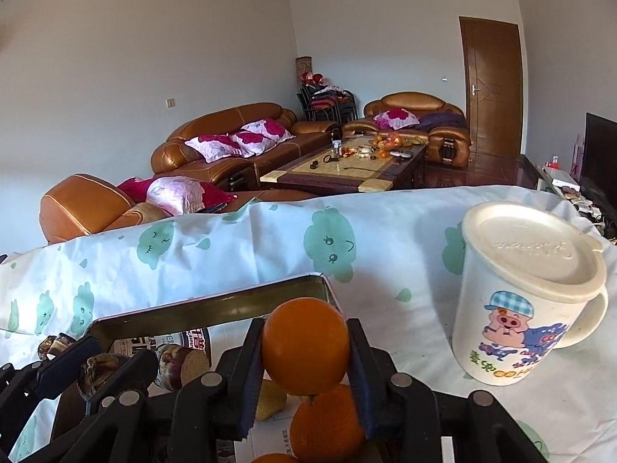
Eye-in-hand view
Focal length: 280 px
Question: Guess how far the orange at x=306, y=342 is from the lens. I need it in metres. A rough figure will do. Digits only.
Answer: 0.09

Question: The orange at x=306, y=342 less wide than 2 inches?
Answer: Yes.

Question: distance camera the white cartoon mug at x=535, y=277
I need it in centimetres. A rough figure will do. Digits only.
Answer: 9

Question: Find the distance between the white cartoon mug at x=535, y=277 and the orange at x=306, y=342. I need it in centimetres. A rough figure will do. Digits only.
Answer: 11

